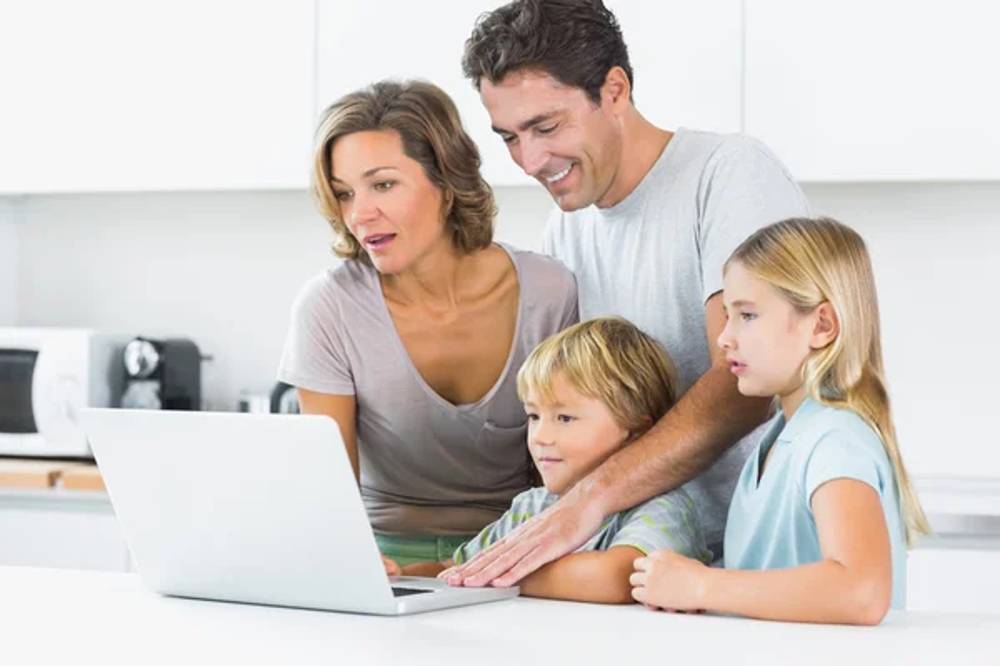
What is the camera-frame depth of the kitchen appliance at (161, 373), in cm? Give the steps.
Opposite edges: (122, 360), (202, 360)
True span parallel to the image plane ≈ 13.2 cm
Span in pixels = 202 − 122 = 80 px
Focal length ≈ 2510 px
Distance = focal length × true span / span in pixels = 2510 × 13.2 / 80 = 414.1 cm
